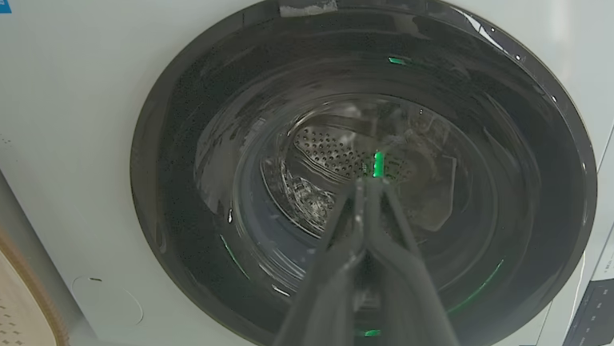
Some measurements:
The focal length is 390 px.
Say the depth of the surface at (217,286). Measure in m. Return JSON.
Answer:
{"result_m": 0.518}
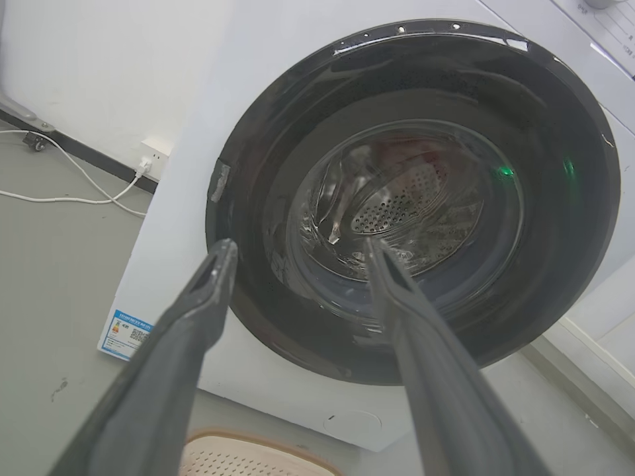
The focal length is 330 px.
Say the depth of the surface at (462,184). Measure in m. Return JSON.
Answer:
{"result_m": 0.432}
